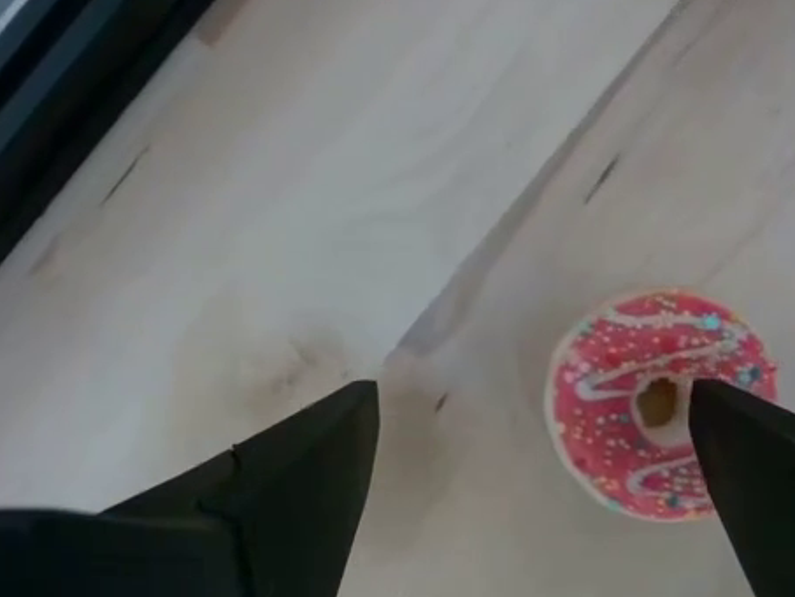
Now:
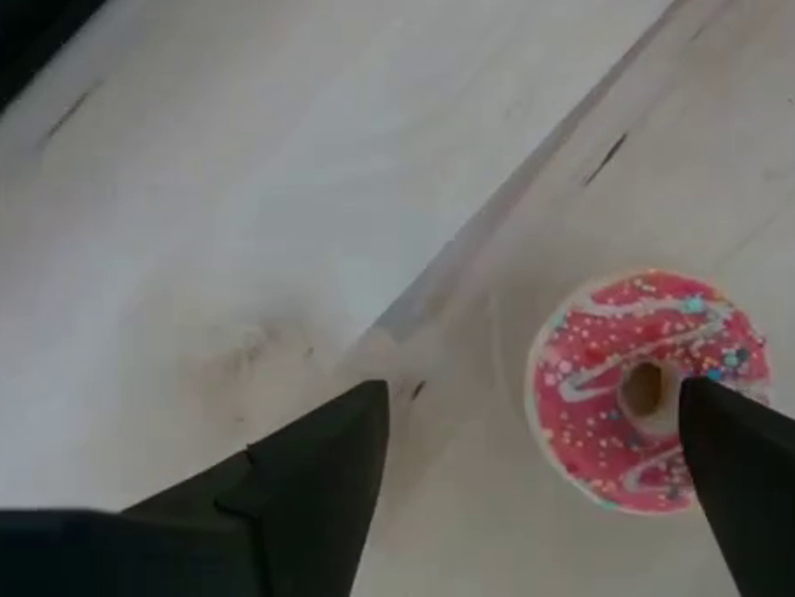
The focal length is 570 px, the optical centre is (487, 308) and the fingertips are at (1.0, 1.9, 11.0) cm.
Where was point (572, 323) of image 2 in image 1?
[596, 329]
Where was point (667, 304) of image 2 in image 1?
[685, 320]
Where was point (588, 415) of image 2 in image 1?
[600, 415]
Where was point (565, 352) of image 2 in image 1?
[587, 353]
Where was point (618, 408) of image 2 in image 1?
[630, 413]
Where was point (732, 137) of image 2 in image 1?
[722, 148]
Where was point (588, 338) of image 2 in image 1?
[609, 343]
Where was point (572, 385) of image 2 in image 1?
[589, 384]
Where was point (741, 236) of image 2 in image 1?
[737, 242]
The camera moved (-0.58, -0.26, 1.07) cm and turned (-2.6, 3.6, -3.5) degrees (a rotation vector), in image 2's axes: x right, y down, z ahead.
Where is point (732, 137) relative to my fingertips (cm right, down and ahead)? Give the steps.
Same point in image 1: (722, 148)
Lens distortion: small
Without the rotation = (722, 148) rotated by (2.6, -3.6, 3.5) degrees = (694, 137)
Parallax in x = 694 - 732 = -38 px
Pixels from centre = 694 - 487 = 207 px
Depth = (focal length * move right - pixels from centre * move ahead) / parallax = (570 * (-0.58) - 207 * 1.07) / (-38) = (-330.6 - 221.49) / (-38) = -552.09 / (-38) = 14.5 cm
Right of the camera = (x - centre x) * depth / focal length = (732 - 487) * 14.5 / 570 = 6.2 cm
Down from the camera = (y - centre y) * depth / focal length = (137 - 308) * 14.5 / 570 = -4.3 cm
Offset = (right, down, depth) - fingertips = (6.2, -4.3, 14.5) - (1.0, 1.9, 11.0) = (5.2, -6.2, 3.5) cm
Would the fingertips close on that exact spot? no
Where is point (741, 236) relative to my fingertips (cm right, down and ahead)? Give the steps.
Same point in image 1: (737, 242)
Lens distortion: small
Without the rotation = (737, 242) rotated by (2.6, -3.6, 3.5) degrees = (701, 232)
Parallax in x = 701 - 741 = -40 px
Pixels from centre = 701 - 487 = 214 px
Depth = (focal length * move right - pixels from centre * move ahead) / parallax = (570 * (-0.58) - 214 * 1.07) / (-40) = (-330.6 - 228.98) / (-40) = -559.58 / (-40) = 14.0 cm
Right of the camera = (x - centre x) * depth / focal length = (741 - 487) * 14.0 / 570 = 6.2 cm
Down from the camera = (y - centre y) * depth / focal length = (236 - 308) * 14.0 / 570 = -1.8 cm
Offset = (right, down, depth) - fingertips = (6.2, -1.8, 14.0) - (1.0, 1.9, 11.0) = (5.2, -3.7, 3.0) cm
Would the fingertips close on that exact spot? no
